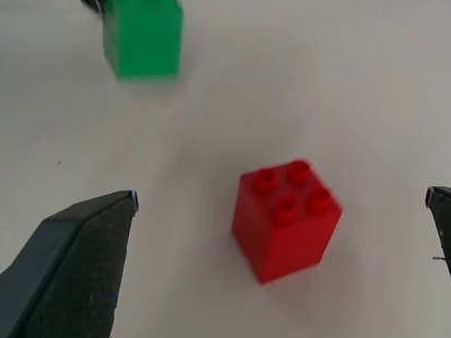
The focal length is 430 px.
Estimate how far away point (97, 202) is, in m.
0.087
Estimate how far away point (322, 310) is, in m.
0.173
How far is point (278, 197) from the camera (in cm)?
17.0
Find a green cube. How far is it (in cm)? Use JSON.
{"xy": [144, 17], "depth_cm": 21.4}
